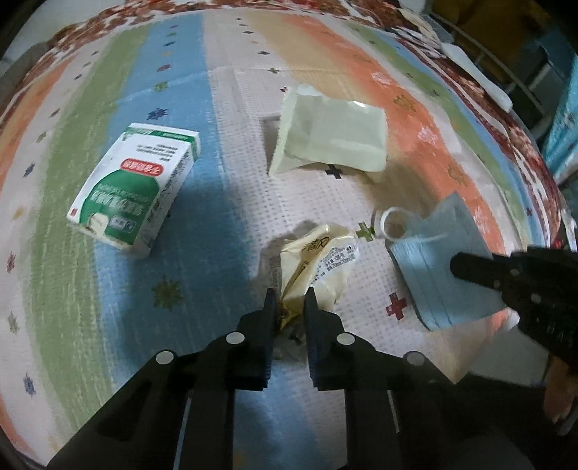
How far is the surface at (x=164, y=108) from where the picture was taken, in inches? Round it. 7 in.
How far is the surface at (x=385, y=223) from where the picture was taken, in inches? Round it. 7 in.
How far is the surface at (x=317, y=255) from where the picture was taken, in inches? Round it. 5 in.
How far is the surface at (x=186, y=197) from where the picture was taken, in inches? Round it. 6 in.
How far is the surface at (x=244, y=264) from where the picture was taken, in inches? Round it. 6 in.
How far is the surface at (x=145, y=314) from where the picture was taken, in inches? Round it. 5 in.
